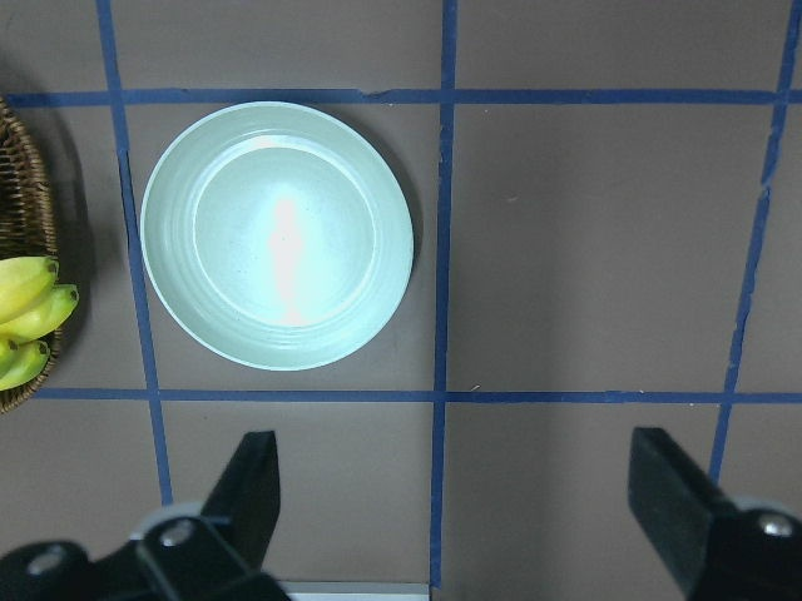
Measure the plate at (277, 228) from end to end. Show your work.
Physical span ≈ 19.6 cm
Endpoints: (142, 236), (411, 236)
Apparent span = 411 − 142 = 269 px
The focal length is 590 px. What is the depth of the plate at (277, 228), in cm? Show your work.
Depth = focal length × physical span ÷ apparent span = 590 × 19.6 ÷ 269 = 43.0 cm
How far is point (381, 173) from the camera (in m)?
0.42
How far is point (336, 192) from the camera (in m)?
0.43
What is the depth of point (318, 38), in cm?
40.6
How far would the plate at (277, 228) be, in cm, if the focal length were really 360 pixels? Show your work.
Depth = focal length × physical span ÷ apparent span = 360 × 19.6 ÷ 269 = 26.2 cm
